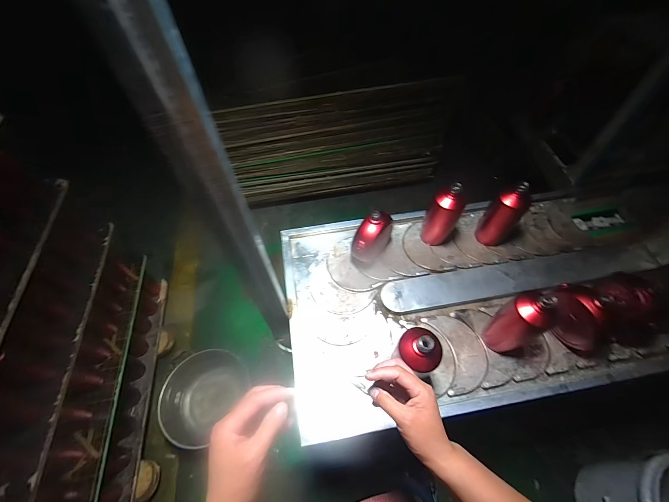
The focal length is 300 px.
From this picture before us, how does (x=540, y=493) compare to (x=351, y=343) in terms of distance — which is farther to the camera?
(x=540, y=493)

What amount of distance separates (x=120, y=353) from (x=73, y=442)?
266 millimetres

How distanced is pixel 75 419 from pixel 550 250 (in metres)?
1.475

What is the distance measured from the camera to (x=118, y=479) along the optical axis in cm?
98.4

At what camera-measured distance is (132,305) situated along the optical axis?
1.161 m

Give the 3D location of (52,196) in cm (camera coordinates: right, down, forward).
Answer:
(-83.4, -16.0, 88.0)

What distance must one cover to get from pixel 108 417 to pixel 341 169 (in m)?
1.385

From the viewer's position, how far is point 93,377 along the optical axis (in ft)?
3.200

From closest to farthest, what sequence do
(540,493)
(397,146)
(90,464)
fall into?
(90,464)
(540,493)
(397,146)

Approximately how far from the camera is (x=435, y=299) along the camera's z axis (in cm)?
73.1

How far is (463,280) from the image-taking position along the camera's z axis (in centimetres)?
75.7

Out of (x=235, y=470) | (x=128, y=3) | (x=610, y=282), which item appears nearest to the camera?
(x=128, y=3)

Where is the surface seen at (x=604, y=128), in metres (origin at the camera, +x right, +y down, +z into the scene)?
(0.774, -0.353, 0.857)

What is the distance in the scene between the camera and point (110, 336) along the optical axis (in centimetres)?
105.9

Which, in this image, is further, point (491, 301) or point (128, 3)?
point (491, 301)

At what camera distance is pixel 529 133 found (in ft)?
3.504

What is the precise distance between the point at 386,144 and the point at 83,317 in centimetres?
142.1

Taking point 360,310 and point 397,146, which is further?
point 397,146

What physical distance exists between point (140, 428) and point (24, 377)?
1.654 feet

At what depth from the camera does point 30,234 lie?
836mm

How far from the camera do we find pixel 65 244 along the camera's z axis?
0.946m

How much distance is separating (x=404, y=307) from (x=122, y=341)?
101.5 cm

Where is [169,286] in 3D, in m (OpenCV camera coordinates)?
(-0.808, 0.173, 1.458)
